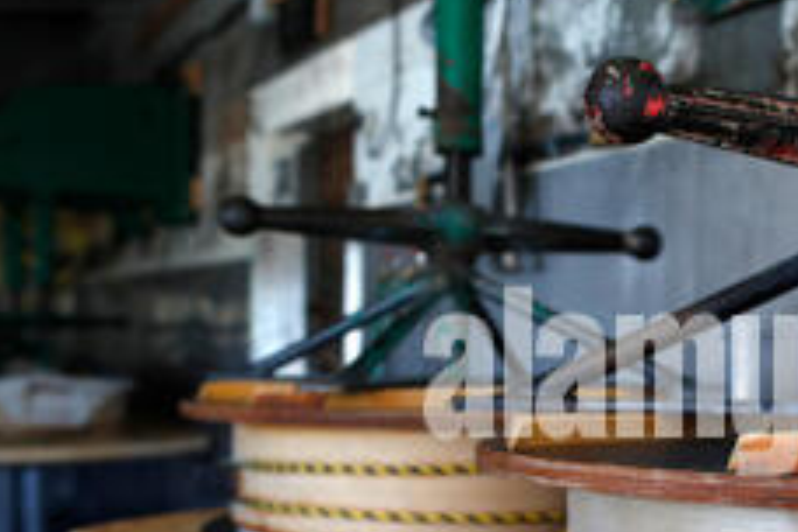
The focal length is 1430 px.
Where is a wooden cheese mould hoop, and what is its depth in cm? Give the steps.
Pixel: (362, 477)
Edges: (187, 414), (558, 526)
Apparent size = √((558 − 187)² + (526 − 414)²) = 388 px
Real size ≈ 47.8 cm
Depth = focal length × real size ÷ apparent size = 1430 × 47.8 ÷ 388 = 176.2 cm
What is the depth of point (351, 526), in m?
1.779
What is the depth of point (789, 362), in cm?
234.4
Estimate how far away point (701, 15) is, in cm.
264.8
